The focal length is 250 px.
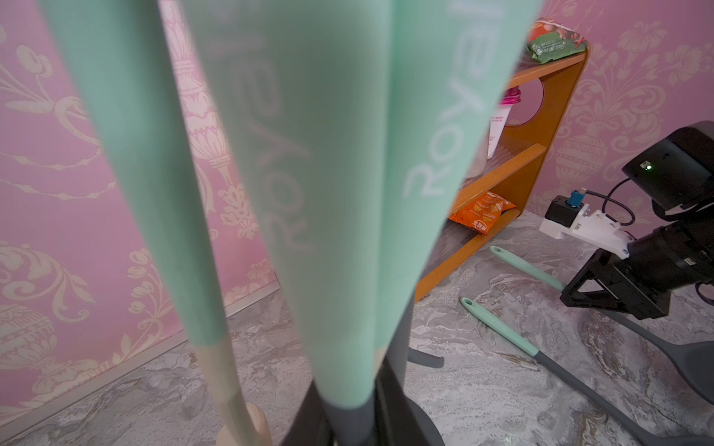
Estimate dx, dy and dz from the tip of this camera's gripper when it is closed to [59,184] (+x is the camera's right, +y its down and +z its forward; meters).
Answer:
(-0.298, -0.083, 0.157)

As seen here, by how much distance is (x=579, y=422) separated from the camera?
0.284 metres

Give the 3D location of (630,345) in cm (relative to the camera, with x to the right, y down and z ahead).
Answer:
(38.0, 16.2, 34.3)

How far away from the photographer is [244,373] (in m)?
0.343

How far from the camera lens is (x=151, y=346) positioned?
1.260 ft

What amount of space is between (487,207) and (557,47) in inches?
10.37

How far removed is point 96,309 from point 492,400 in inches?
20.25

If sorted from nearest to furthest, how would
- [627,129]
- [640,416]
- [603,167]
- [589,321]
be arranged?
[640,416]
[589,321]
[627,129]
[603,167]

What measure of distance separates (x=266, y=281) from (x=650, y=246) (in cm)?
52.4

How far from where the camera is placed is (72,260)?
0.287m

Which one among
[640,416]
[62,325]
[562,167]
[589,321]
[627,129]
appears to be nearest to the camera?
[640,416]

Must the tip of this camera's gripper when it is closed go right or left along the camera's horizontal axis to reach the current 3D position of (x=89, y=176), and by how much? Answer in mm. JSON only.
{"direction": "left", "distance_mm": 278}

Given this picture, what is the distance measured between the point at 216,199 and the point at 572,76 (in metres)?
0.560

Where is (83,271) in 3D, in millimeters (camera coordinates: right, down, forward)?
(-323, 58, 298)

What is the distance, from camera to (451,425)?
0.947ft

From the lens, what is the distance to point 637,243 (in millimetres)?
287

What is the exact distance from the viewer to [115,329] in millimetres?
351

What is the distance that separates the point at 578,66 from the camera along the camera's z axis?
0.376m

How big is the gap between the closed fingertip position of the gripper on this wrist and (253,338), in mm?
345

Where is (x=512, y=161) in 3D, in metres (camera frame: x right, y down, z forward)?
(0.264, -0.089, 0.417)

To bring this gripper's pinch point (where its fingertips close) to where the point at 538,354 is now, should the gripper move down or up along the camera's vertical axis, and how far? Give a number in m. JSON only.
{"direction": "down", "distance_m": 0.118}

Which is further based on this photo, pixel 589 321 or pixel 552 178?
pixel 552 178

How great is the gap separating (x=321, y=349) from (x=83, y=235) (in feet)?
1.236

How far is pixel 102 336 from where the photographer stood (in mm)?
345

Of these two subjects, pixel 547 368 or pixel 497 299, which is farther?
pixel 497 299

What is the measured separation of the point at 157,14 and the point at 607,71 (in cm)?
66.0

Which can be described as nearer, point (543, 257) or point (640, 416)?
point (640, 416)
